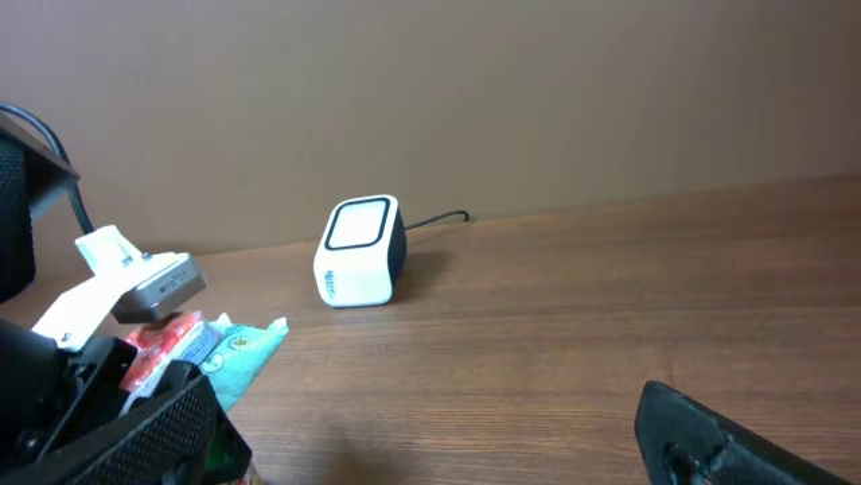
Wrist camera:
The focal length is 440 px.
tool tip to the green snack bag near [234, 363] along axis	13.3 cm
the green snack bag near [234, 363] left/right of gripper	Left
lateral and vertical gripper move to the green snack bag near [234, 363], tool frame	Left by 11.5 cm / down by 10.2 cm
